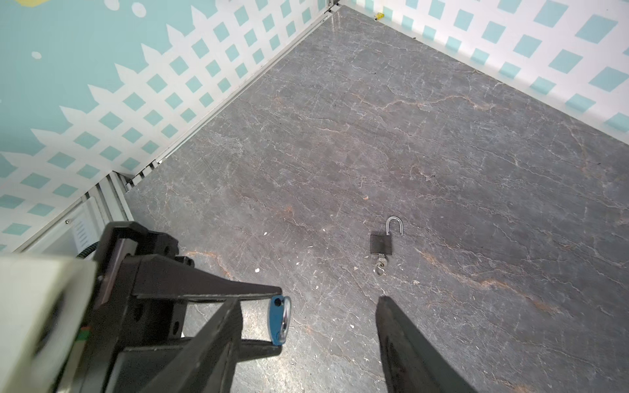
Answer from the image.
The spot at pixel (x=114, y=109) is 0.097 metres above the table.
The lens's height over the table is 0.377 metres.
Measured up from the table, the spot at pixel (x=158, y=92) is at 0.070 metres.
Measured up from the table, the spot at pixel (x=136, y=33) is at 0.169 metres.
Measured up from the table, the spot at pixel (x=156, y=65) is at 0.112 metres.
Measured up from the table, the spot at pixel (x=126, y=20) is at 0.189 metres.
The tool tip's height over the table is 0.273 metres.
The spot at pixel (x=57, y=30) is 0.226 metres above the table.
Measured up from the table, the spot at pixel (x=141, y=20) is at 0.178 metres.
